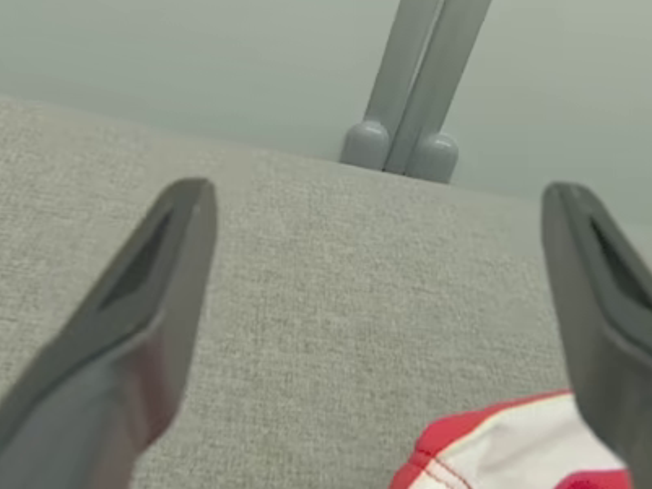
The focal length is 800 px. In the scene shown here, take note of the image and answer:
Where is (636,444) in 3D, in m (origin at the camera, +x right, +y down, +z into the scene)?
(0.031, 0.020, 0.079)

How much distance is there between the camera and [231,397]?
0.797 ft

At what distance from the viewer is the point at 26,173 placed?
0.313 meters

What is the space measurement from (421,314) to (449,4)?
422 mm

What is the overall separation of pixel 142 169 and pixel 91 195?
0.033m

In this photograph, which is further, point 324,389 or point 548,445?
point 324,389

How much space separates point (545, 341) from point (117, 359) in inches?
9.77

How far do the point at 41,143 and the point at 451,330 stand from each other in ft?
0.616

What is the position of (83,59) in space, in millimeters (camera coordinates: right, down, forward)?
(-202, -156, 658)

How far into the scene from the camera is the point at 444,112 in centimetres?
70.9

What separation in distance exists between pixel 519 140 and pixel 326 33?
212 mm

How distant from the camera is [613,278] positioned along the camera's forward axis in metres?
0.088

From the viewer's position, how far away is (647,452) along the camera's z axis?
0.076m

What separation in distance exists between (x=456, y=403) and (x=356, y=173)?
0.158 metres

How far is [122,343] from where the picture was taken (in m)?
0.079

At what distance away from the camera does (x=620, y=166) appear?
75.3cm

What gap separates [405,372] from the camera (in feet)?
0.885

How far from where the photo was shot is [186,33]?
0.648m

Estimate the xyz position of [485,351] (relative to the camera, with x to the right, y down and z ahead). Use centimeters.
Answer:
(5.8, 3.8, 28.9)
